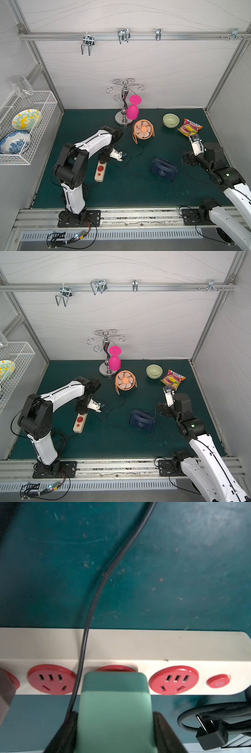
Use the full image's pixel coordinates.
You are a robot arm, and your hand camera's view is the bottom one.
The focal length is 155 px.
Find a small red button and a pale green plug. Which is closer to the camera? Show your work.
Small red button: at (217, 682), depth ≈ 10.8 cm
Pale green plug: at (112, 690), depth ≈ 8.6 cm
Compare the depths: 8.6 < 10.8
Closer to the camera: pale green plug
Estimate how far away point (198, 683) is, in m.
0.111
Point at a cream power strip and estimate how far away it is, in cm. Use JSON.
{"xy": [136, 646], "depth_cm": 10.0}
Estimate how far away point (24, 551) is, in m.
0.072
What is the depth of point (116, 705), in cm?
8.2
